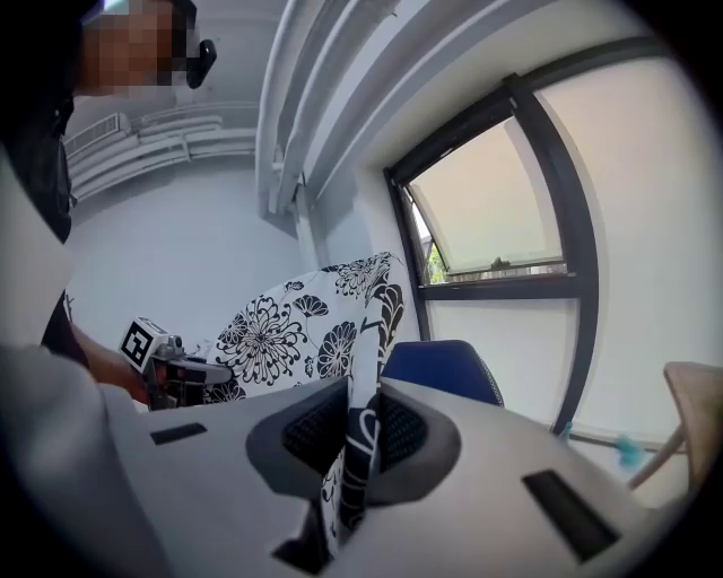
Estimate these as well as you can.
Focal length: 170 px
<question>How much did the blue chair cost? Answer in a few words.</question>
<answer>Can't tell from the photo.</answer>
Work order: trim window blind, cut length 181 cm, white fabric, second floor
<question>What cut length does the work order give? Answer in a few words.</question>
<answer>181 cm</answer>
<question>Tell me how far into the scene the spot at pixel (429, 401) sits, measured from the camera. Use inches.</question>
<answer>2.8 inches</answer>
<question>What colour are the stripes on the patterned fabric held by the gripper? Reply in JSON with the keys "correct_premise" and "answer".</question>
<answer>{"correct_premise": false, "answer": "The fabric has no stripes; it has a black floral pattern on white."}</answer>
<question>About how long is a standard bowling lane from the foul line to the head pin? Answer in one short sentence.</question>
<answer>It is about 18.3 metres, or 60 feet, long.</answer>
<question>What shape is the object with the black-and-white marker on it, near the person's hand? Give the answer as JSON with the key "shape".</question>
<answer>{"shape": "cube"}</answer>
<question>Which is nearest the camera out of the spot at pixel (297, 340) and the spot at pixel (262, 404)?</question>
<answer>the spot at pixel (262, 404)</answer>
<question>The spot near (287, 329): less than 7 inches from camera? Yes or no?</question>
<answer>no</answer>
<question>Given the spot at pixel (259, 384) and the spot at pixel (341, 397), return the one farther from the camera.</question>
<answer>the spot at pixel (259, 384)</answer>
